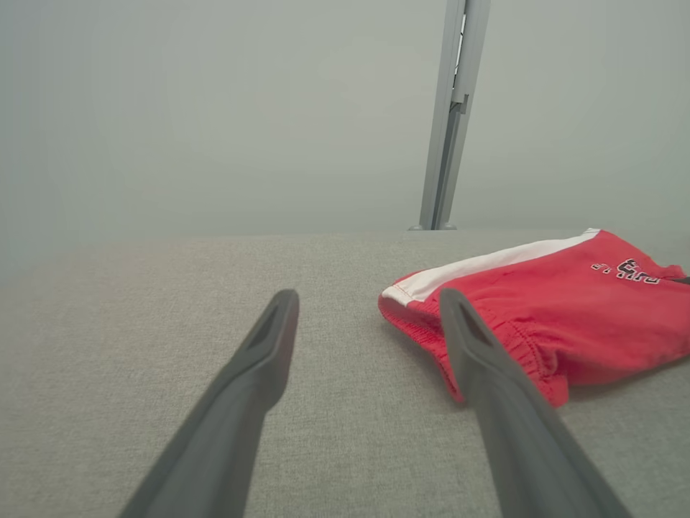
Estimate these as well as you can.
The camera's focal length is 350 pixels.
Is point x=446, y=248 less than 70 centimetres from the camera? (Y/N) Y
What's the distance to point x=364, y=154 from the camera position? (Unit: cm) around 69.9 centimetres
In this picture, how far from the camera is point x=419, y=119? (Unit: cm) around 67.3 centimetres
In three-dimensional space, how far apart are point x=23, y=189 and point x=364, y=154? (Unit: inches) around 25.8 inches
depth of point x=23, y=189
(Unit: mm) around 701 millimetres
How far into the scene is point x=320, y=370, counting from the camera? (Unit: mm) around 229 millimetres
